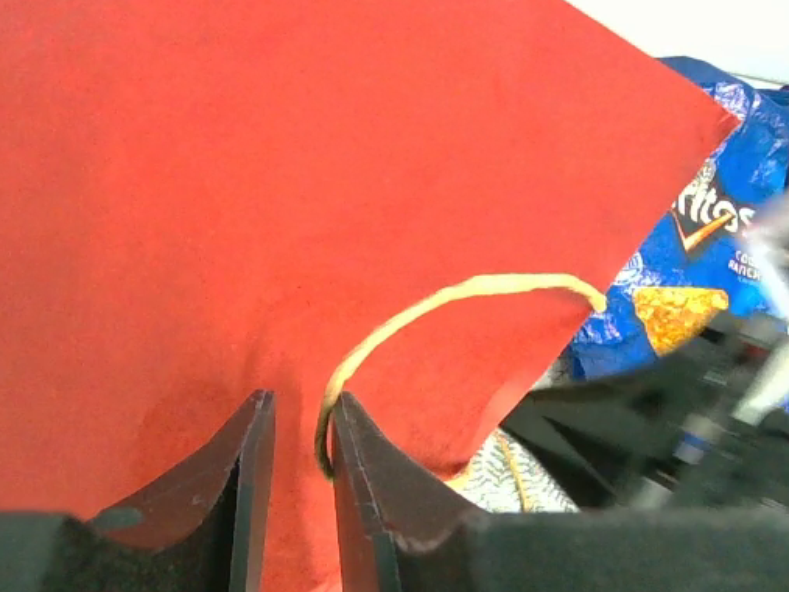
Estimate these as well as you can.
Is nudging the blue packet at (693, 250) to the right in the camera frame the way to close the gap between it and the gripper? Answer: no
Compared with the right side of the image, does the left side show more or less of the red paper bag at (126, 198)? Answer: more
